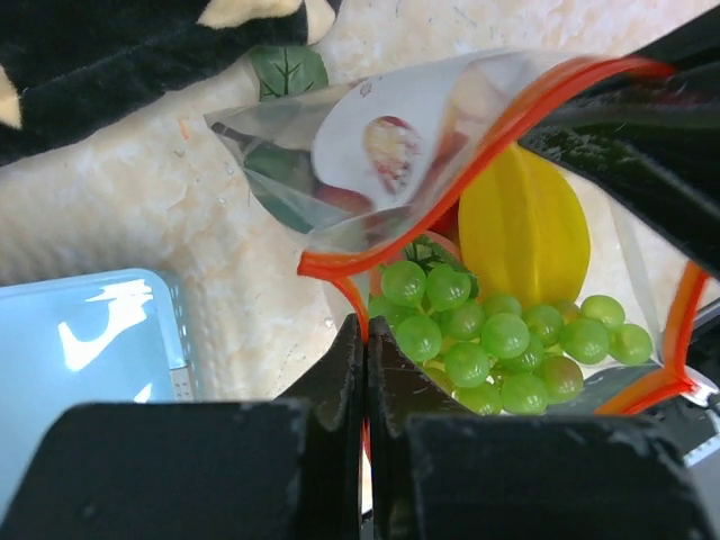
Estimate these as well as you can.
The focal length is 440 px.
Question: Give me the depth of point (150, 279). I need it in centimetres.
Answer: About 26cm from the camera.

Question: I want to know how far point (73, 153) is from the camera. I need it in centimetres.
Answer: About 33cm.

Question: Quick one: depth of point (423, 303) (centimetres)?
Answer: Somewhere near 18cm.

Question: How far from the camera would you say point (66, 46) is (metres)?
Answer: About 0.24m from the camera.

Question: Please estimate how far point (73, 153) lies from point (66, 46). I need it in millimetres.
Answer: That's roughly 108mm.

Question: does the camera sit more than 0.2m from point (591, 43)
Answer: yes

